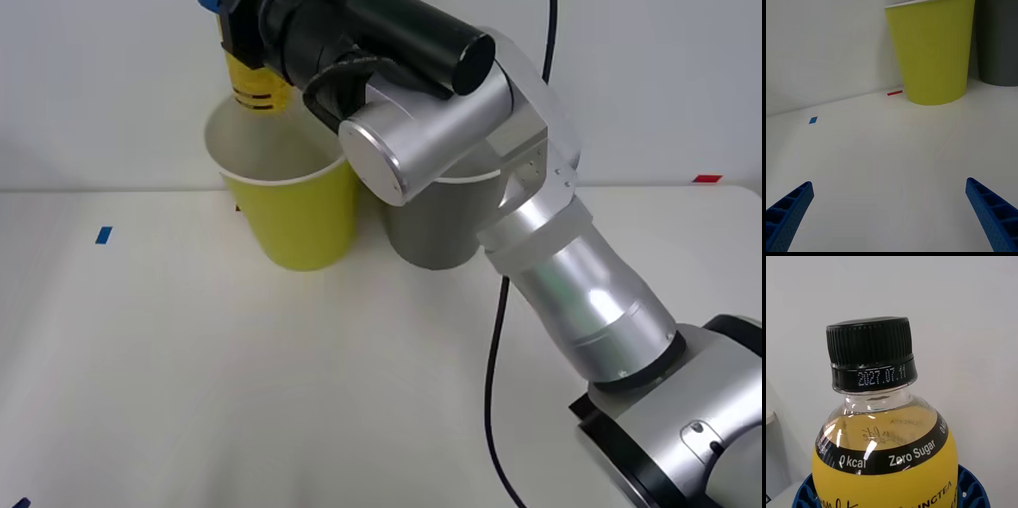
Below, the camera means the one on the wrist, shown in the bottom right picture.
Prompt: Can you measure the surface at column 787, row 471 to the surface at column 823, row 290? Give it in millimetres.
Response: 739 mm.

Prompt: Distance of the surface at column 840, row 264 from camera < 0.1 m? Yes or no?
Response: No.

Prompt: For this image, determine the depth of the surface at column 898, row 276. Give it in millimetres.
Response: 211 mm.

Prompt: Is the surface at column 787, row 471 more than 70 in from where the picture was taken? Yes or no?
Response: No.

